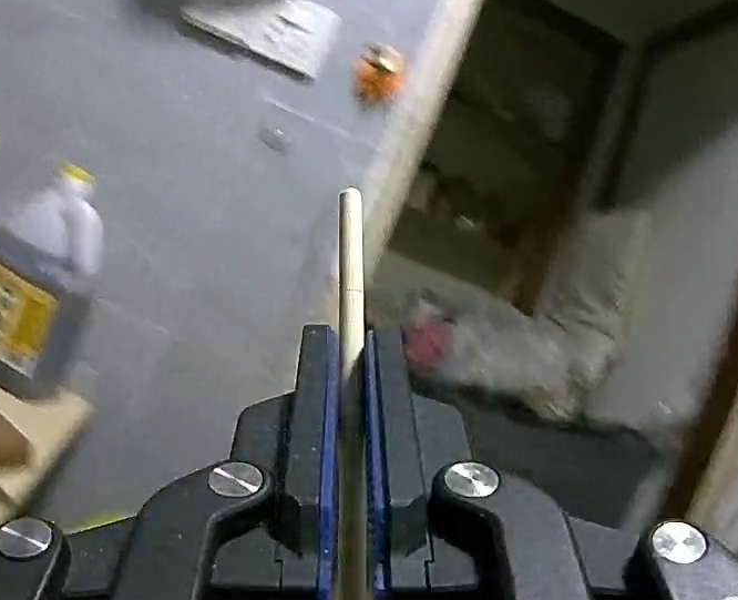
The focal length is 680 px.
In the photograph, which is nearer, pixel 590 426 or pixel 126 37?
pixel 126 37

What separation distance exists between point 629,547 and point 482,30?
2.276 meters

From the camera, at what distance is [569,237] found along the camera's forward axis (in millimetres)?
2076

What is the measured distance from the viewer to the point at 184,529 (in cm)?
7.6

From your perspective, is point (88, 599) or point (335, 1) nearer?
point (88, 599)

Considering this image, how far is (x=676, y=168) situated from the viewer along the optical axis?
67.05 inches

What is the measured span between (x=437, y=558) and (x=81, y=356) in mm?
760

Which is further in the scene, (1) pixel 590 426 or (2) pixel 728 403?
(1) pixel 590 426

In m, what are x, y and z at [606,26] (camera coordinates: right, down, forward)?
(0.832, -0.909, 2.102)

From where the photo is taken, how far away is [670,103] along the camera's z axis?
5.977 feet

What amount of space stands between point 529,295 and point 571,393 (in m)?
0.803

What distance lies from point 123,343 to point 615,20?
6.414 feet

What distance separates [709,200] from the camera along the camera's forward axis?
1.507 meters

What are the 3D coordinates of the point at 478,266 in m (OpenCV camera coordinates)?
(0.355, -0.103, 2.203)

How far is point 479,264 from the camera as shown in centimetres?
220.3

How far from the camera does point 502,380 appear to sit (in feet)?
4.564

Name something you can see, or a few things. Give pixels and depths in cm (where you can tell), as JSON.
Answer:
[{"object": "wooden chopstick", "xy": [350, 309]}, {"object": "open doorway", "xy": [649, 199], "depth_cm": 178.8}]

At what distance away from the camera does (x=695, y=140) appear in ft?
5.401
